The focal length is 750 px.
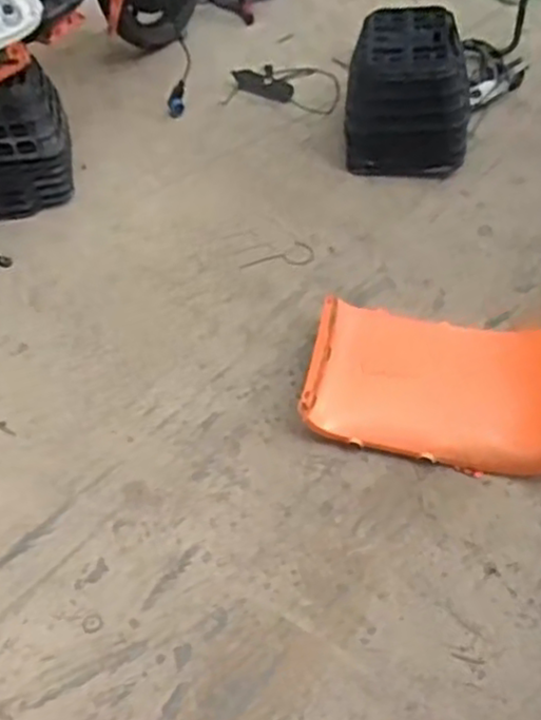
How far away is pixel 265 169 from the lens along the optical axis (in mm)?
1770

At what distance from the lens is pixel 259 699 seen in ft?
3.301

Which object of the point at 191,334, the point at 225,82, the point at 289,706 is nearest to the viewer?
the point at 289,706

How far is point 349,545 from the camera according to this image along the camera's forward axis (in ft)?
3.807

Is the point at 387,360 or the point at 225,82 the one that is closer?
the point at 387,360

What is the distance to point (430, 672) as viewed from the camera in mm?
1026

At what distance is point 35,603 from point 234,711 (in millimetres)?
352

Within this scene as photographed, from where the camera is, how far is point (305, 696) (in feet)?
3.279

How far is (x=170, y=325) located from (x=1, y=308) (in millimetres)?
326

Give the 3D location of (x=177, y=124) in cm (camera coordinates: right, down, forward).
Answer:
(-20.6, -52.1, 186.9)

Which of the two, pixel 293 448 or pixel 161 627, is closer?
pixel 161 627

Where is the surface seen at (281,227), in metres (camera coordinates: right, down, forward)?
(0.027, -0.267, 1.653)

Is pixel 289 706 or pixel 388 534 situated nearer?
pixel 289 706

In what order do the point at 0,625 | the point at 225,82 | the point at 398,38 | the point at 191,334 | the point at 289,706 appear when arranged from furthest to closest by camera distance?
the point at 225,82 → the point at 398,38 → the point at 191,334 → the point at 0,625 → the point at 289,706

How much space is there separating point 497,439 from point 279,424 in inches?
14.80

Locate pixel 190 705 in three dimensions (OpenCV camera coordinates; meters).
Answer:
(-0.115, 0.488, 1.000)

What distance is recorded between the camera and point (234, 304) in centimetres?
151.8

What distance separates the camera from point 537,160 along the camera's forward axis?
1743 mm

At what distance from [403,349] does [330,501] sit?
0.306 m

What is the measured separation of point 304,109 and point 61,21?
0.542 meters

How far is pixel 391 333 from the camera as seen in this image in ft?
4.396

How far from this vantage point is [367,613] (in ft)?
3.558

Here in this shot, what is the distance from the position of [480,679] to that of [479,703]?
1.40 inches
